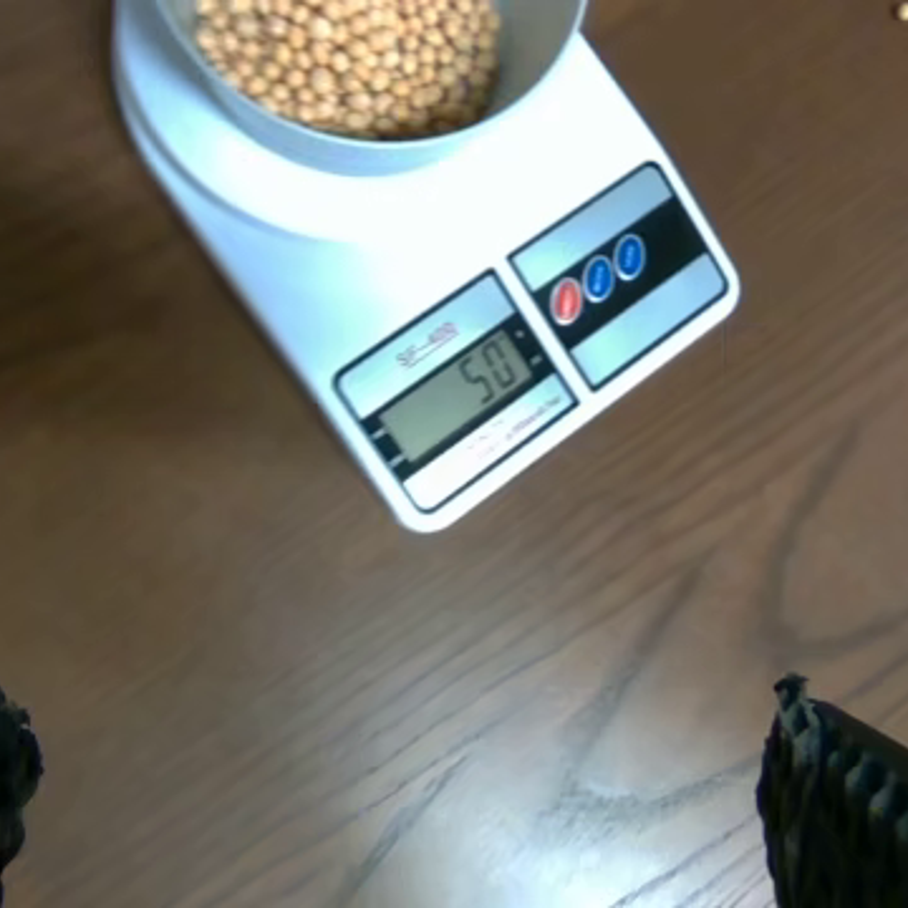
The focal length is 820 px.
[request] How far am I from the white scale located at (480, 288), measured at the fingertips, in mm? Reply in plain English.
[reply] My estimate: 200 mm.
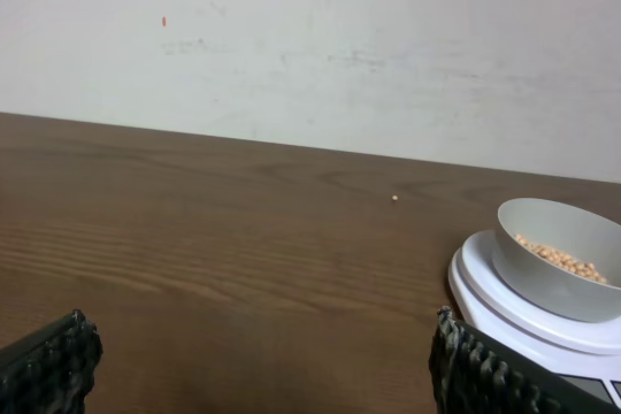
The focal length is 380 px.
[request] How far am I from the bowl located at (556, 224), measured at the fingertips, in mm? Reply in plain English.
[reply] My estimate: 365 mm.
